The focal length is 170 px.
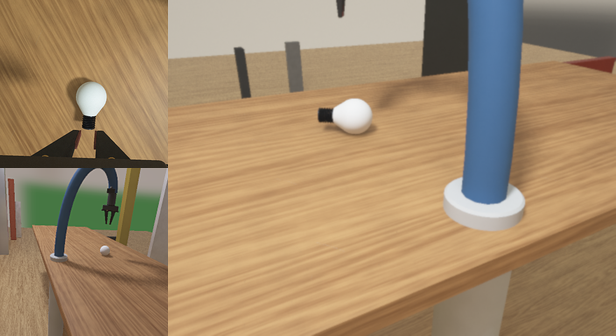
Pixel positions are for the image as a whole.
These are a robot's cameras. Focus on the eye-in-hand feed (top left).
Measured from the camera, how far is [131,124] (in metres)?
0.34

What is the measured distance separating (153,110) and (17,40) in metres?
0.32

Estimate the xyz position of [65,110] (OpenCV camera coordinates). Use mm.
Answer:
(-37, 54, 350)

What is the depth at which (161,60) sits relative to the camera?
32.9 cm

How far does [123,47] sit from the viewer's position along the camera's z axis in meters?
0.33

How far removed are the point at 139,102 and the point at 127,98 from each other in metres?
0.03

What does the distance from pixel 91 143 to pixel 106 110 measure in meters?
0.08

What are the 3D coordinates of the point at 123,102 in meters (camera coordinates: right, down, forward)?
(0.080, 0.039, 0.340)

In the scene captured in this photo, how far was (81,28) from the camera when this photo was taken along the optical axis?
340 millimetres

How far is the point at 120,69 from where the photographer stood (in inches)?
13.26

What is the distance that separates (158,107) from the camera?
0.33 metres

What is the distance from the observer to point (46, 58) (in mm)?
348

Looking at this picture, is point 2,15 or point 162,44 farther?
point 2,15

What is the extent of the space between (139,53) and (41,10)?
0.22 m

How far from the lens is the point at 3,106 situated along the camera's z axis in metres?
0.36
